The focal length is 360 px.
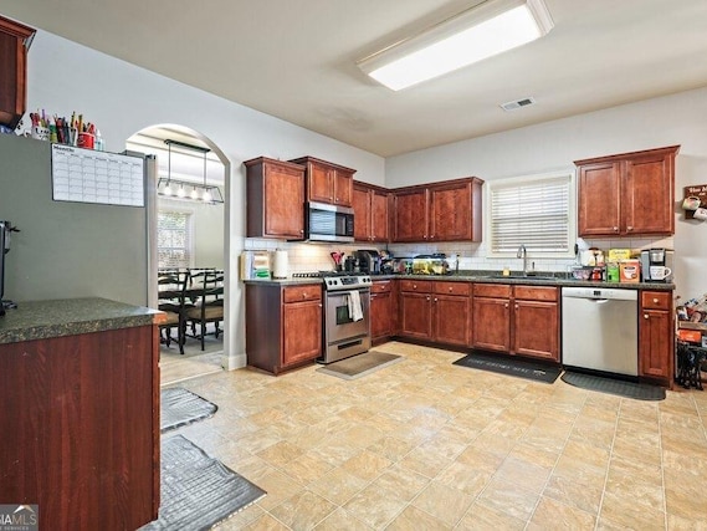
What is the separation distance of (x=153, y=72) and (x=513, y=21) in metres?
3.05

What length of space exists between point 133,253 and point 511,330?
379 centimetres

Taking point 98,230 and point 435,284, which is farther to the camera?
point 435,284

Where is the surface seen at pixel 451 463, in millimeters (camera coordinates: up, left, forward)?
(-1160, -576, 2133)

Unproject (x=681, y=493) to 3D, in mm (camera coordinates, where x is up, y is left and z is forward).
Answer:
(-1167, -1682, 1855)

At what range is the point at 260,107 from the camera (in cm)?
414

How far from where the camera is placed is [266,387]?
3.41 m

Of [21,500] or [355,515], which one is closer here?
[21,500]

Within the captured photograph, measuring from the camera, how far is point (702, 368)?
135 inches

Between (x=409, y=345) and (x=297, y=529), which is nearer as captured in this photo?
(x=297, y=529)

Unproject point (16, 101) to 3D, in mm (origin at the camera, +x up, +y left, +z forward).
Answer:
(847, 1741, 1900)

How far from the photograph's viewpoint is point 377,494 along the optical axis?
186 cm

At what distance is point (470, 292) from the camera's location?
447 centimetres

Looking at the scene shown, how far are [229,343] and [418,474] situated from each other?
2.59 metres

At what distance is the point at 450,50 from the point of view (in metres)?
2.75

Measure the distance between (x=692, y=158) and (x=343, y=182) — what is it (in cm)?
373

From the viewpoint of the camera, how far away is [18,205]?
6.40 feet

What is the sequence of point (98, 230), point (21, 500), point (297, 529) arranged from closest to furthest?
point (21, 500), point (297, 529), point (98, 230)

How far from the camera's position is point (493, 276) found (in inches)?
188

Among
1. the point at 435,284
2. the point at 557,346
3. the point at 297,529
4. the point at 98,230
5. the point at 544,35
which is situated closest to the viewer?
the point at 297,529

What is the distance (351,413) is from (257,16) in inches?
118

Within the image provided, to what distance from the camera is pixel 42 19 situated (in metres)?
2.60

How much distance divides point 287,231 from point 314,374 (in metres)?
1.61
